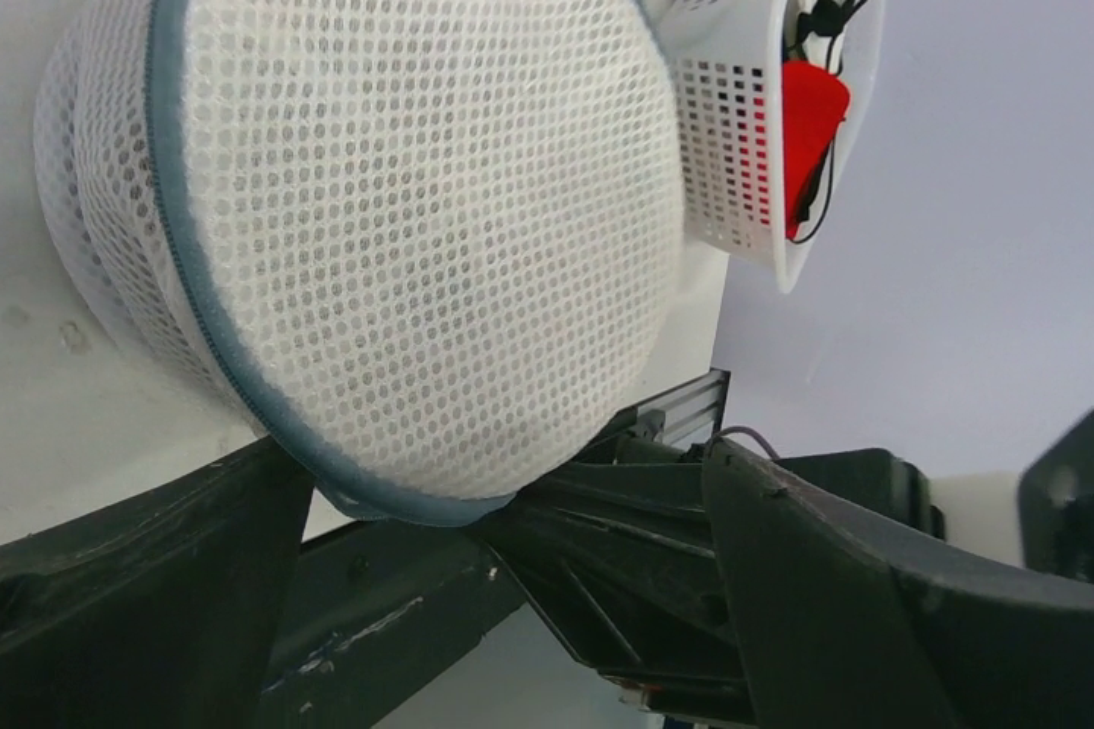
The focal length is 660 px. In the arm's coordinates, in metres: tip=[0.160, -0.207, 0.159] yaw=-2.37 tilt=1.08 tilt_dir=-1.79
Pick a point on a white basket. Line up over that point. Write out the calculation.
White basket: pixel (719, 34)
Spot straight below the gripper: (146, 333)
Gap right in the picture ≈ 0.370 m
Gap up in the picture ≈ 0.120 m
Picture right, in the arm's axes = (cos(yaw), sin(yaw)) = (cos(-2.37), sin(-2.37)) = (-0.717, -0.697)
Picture up, in the arm's axes = (-sin(yaw), cos(yaw)) = (0.697, -0.717)
Move = gap right × picture right + gap up × picture up = 0.370 × (-0.717, -0.697) + 0.120 × (0.697, -0.717) = (-0.182, -0.344) m
New position = tip + move = (0.160, -0.207) + (-0.182, -0.344) = (-0.022, -0.551) m
Distance to move = √((-0.182)² + (-0.344)²) = 0.389 m
Lined up already (within 0.02 m)? 0.389 ≥ 0.02, so no
